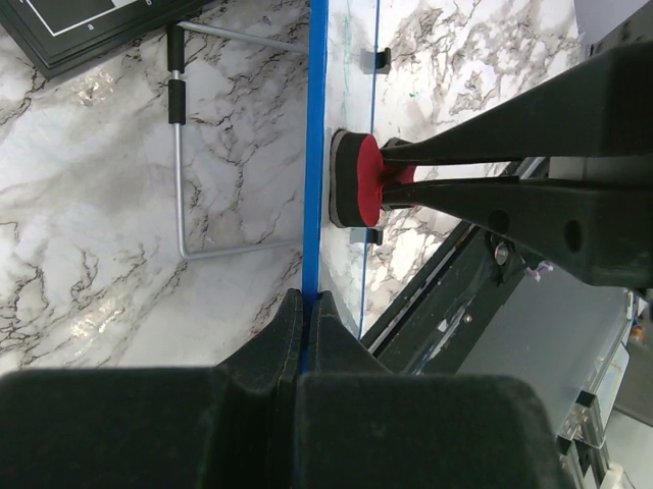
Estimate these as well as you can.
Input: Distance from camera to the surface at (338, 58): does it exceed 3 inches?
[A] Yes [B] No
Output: A
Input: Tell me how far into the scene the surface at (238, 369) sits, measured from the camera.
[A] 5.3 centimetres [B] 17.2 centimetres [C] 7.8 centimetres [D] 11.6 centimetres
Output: C
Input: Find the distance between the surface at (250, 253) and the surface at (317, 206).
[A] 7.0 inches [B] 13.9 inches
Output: A
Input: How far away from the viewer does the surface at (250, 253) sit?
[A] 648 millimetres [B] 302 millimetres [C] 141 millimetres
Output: B
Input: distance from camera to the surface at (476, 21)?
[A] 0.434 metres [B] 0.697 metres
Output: A
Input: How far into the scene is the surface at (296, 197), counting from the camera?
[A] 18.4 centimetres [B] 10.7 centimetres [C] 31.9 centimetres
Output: C
